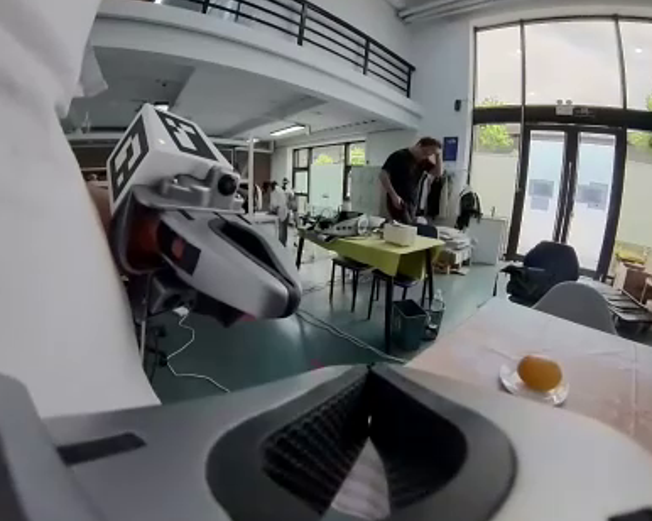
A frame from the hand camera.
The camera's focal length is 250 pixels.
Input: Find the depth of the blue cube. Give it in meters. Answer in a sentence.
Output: I can't see the blue cube here.
